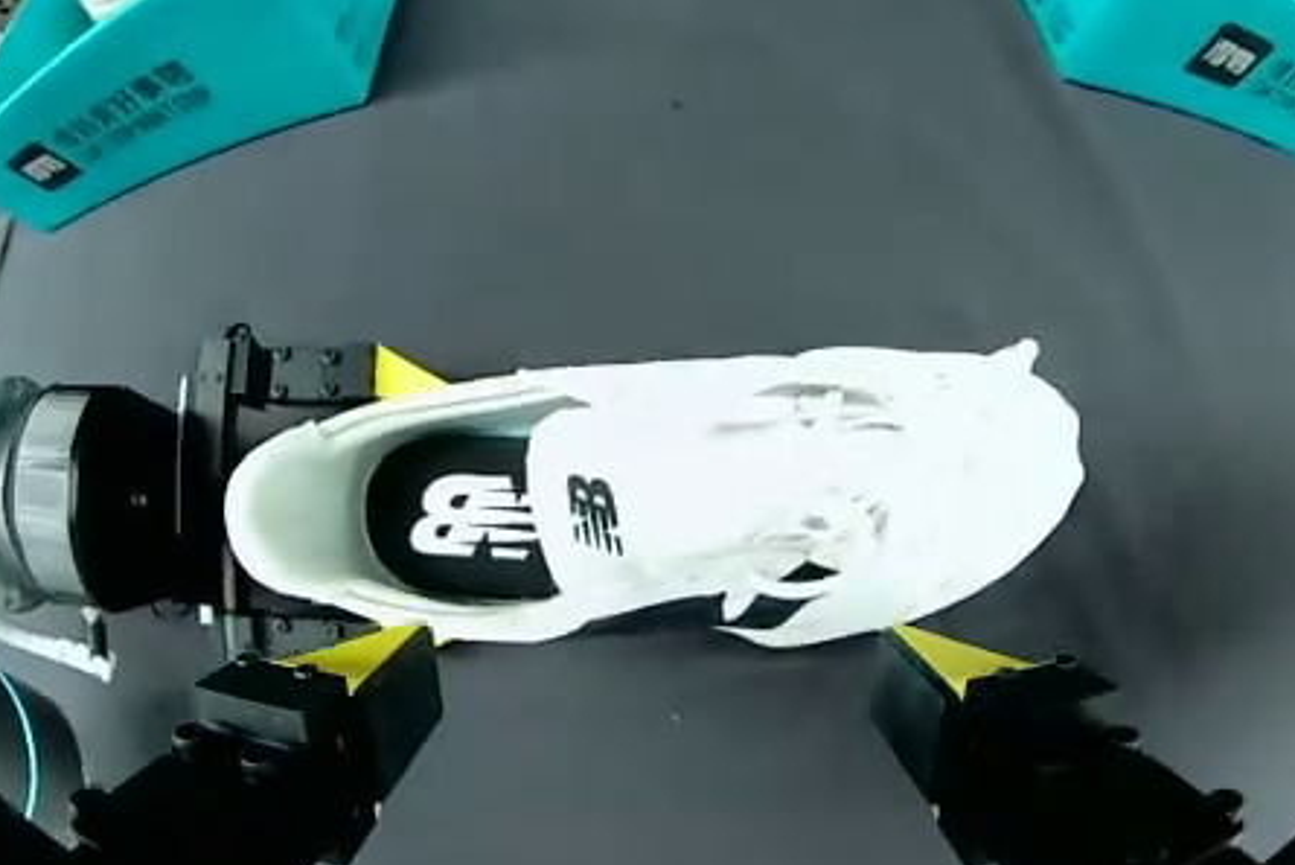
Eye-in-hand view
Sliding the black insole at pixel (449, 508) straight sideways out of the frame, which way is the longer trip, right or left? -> Right.
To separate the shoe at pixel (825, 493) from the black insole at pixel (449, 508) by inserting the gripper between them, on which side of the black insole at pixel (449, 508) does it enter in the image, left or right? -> Right.
